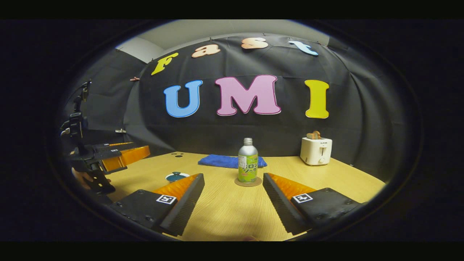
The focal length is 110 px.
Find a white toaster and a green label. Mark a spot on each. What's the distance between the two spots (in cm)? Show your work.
White toaster: at (316, 147), depth ≈ 42.4 cm
Green label: at (247, 160), depth ≈ 35.4 cm
Offset across the image ≈ 34.3 cm
Depth offset = 42.4 − 35.4 = 7.0 cm
Straight-line distance = √(offset across the image² + depth offset²) = √(34.3² + 7.0²) = 35.0 cm
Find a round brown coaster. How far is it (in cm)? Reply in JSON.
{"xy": [258, 180], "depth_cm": 38.9}
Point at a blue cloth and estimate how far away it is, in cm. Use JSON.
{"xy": [218, 160], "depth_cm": 60.2}
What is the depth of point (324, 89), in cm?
51.3
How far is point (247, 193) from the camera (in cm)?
30.2
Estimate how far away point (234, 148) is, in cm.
72.3
